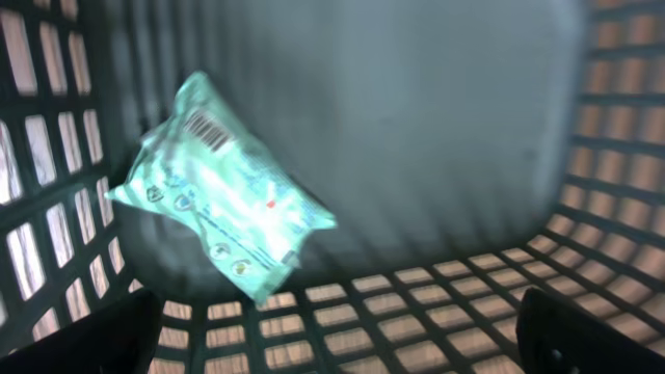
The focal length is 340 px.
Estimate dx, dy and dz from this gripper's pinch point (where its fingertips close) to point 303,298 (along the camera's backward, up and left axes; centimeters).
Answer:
(-14.6, -4.5, 2.0)

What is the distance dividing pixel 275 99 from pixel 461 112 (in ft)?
0.485

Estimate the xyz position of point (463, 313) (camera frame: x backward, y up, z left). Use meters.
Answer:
(-0.233, -0.087, -0.090)

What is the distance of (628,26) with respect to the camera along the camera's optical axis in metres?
0.247

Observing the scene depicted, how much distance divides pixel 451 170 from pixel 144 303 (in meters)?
0.246

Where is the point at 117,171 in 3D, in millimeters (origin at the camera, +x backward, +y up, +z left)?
(-199, 10, 128)

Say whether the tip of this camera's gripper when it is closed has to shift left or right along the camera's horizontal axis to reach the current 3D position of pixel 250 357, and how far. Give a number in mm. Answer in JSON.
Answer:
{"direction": "left", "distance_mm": 47}

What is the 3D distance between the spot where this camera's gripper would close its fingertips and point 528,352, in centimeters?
5.1

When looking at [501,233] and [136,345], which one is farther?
[501,233]

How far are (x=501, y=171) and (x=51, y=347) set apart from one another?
12.10 inches

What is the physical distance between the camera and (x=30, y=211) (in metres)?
0.137

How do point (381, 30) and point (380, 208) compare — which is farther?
point (380, 208)

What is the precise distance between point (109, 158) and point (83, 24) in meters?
0.072

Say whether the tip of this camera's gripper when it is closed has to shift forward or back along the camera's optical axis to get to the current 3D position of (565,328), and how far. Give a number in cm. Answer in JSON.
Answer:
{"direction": "back", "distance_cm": 2.4}

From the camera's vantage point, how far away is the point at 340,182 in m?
0.255

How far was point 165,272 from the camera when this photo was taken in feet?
0.751

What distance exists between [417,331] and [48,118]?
0.753ft

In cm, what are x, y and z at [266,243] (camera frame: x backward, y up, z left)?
(-21.9, -3.6, 4.4)

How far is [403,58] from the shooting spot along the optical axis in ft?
0.812

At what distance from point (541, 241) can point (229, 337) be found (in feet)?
0.916

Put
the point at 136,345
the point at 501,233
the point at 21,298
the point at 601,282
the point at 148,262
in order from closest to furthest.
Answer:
the point at 136,345 → the point at 21,298 → the point at 148,262 → the point at 601,282 → the point at 501,233

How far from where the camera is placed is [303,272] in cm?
25.7

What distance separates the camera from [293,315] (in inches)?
8.88

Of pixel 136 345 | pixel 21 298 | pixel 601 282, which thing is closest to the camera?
pixel 136 345

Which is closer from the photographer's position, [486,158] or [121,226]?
[121,226]

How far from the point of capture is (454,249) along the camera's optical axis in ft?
0.964

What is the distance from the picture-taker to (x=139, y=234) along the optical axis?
0.218 meters
